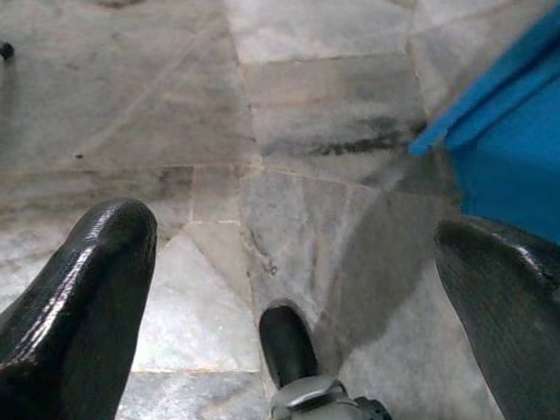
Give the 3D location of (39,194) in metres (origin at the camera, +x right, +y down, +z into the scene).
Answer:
(-0.379, -0.024, 0.681)

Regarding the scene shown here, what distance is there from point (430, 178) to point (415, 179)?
0.024 metres

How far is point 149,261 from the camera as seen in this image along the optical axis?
0.092 metres

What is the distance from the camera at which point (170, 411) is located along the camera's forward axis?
63.2cm

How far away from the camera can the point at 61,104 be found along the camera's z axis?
705 mm

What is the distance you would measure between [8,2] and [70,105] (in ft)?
0.748

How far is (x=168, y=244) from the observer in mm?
667

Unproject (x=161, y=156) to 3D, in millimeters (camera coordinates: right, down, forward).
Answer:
(-188, -85, 689)

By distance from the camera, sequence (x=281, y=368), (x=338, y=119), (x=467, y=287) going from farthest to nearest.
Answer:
(x=338, y=119) > (x=281, y=368) > (x=467, y=287)

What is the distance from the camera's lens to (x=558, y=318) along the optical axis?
0.066 metres

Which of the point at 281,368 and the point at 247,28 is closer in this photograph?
the point at 281,368

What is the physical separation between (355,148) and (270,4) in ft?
0.923

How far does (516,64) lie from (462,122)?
12.9 cm

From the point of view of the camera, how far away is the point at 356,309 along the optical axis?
649 millimetres

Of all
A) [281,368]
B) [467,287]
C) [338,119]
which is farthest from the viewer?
[338,119]

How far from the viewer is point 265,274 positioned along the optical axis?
25.91 inches

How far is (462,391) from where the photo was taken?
0.632 meters

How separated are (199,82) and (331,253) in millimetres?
345

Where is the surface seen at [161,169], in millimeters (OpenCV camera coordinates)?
(-187, -64, 686)

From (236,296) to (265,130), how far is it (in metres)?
0.259

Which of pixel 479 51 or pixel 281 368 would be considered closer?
pixel 281 368

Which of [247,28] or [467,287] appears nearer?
[467,287]

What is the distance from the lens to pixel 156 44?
2.342 feet
